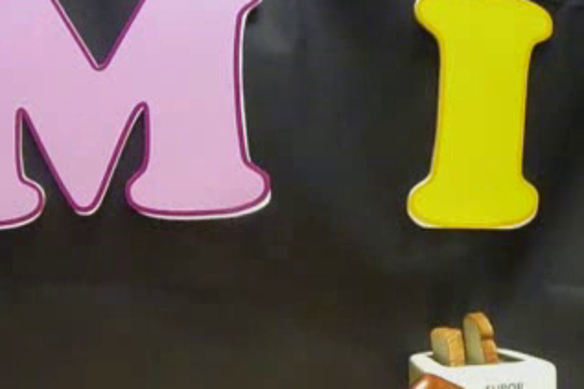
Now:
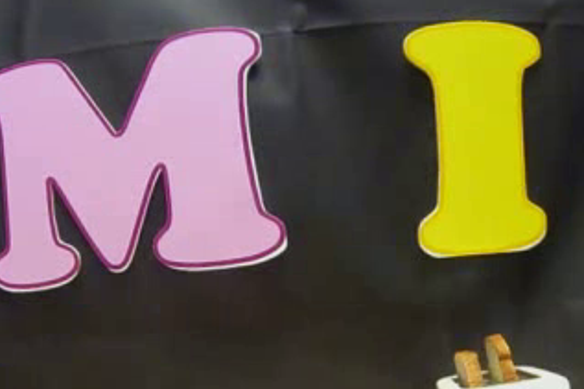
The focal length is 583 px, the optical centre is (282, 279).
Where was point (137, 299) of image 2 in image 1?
[103, 246]
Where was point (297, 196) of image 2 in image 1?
[285, 150]
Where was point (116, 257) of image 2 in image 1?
[85, 198]
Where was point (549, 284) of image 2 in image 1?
[534, 267]
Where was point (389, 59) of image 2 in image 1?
[397, 19]
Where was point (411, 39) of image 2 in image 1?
[422, 1]
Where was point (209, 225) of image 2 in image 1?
[188, 172]
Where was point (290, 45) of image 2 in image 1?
out of view
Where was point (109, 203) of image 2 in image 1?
[83, 141]
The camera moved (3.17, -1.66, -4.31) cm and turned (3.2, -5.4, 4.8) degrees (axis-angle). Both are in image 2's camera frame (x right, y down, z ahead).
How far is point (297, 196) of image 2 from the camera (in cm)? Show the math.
In image 1: (285, 150)
Lens distortion: too large to triangulate
Depth ≈ 65.5 cm
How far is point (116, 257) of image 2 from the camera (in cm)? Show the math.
In image 1: (85, 198)
Lens distortion: too large to triangulate
Depth ≈ 65.7 cm
